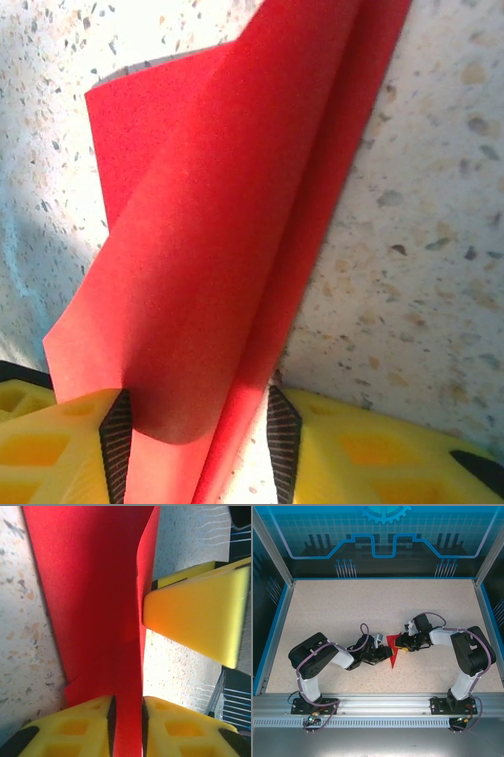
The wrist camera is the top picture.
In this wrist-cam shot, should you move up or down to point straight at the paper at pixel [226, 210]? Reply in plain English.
From the wrist cam's viewpoint, getting the tool on the paper at pixel [226, 210] means going up.
